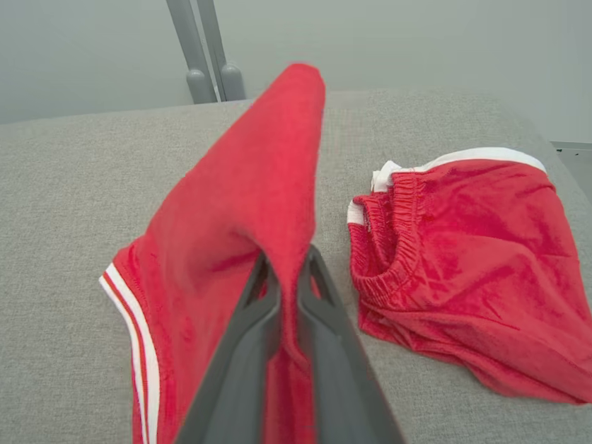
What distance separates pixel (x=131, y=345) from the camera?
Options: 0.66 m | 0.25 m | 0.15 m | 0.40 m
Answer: 0.25 m
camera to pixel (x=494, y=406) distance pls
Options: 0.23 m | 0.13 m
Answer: 0.23 m
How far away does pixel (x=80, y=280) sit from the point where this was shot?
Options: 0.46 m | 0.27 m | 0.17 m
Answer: 0.27 m
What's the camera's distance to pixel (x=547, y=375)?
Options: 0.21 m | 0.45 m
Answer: 0.21 m
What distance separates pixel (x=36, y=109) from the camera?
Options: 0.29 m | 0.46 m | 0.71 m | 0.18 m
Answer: 0.71 m
